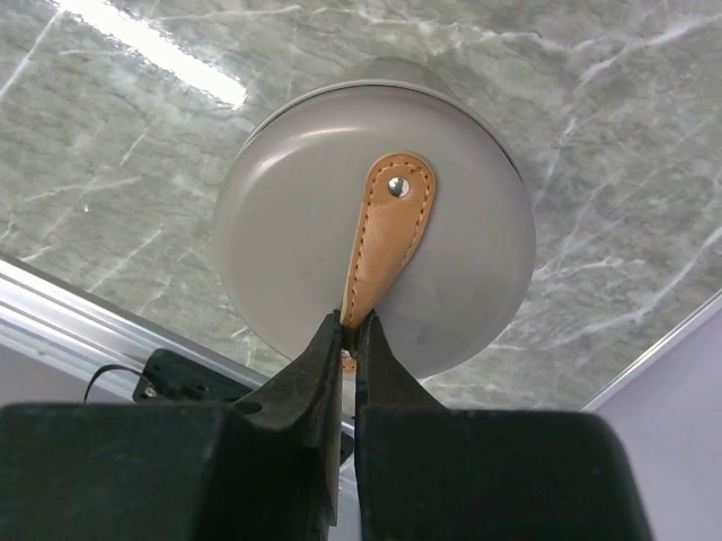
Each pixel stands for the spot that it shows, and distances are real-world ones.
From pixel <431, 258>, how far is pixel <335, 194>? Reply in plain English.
The straight-line distance between pixel <431, 258> and pixel <335, 194> is 3.5 cm.
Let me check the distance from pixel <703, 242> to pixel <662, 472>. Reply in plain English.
Measured point to point, pixel <703, 242> and pixel <662, 472> are 18.2 cm apart.
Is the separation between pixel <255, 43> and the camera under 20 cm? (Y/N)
N
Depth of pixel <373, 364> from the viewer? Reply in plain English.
In this image, the depth of pixel <373, 364> is roughly 9.8 cm.
